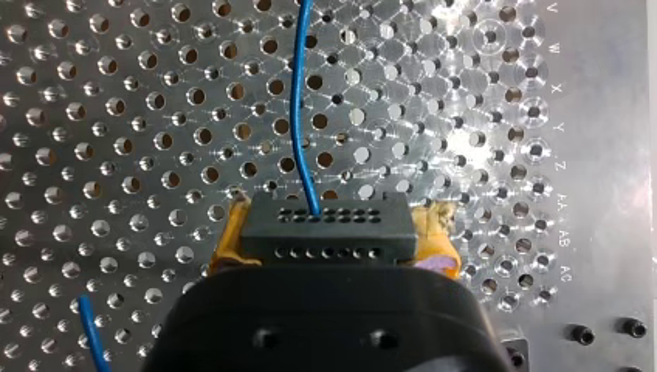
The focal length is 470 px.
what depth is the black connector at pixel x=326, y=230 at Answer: 4.3 in
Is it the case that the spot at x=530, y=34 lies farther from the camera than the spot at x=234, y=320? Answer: yes
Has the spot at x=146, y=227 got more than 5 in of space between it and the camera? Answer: yes
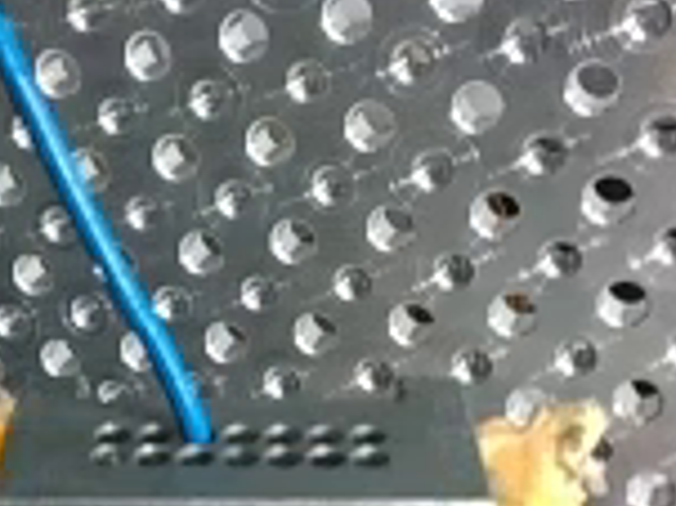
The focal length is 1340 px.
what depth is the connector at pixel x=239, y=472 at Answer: 4.3 in
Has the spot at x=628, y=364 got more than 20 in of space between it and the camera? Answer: no
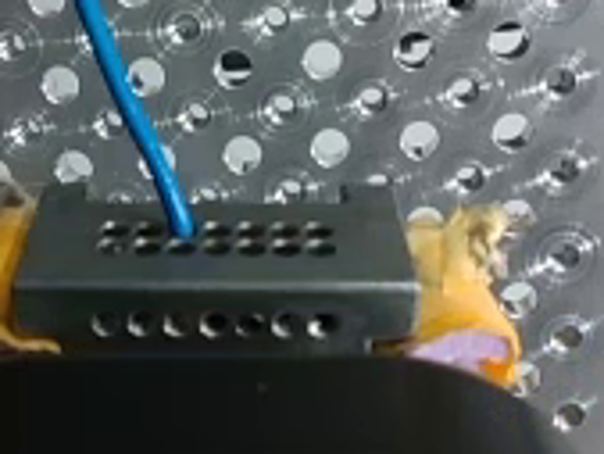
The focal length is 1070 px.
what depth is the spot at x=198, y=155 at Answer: 10.3 in
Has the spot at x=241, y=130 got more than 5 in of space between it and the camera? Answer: yes
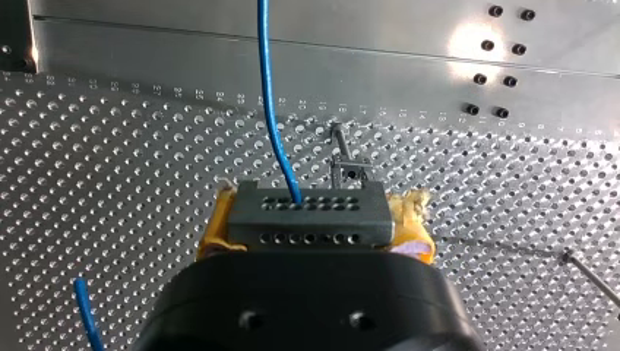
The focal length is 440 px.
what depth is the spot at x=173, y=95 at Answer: 17.7 in
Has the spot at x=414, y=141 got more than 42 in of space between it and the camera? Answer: no
